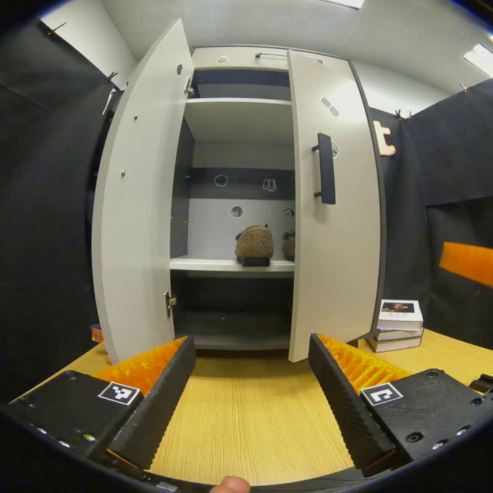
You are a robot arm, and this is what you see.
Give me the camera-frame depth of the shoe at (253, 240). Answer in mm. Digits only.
445
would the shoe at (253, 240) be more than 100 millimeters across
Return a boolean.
False
